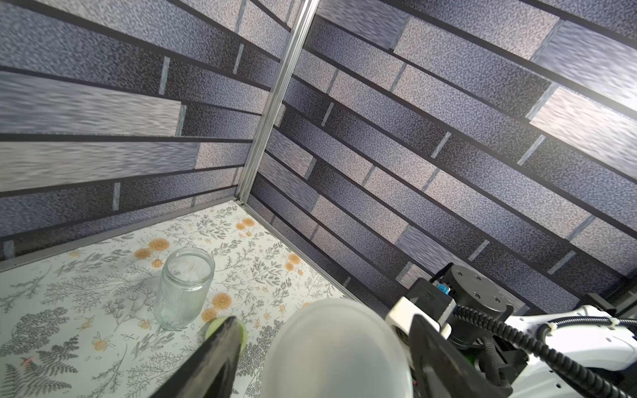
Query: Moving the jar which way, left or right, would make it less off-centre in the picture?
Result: Right
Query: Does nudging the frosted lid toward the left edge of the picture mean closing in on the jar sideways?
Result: Yes
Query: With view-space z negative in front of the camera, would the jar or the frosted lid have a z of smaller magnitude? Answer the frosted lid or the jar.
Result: The frosted lid
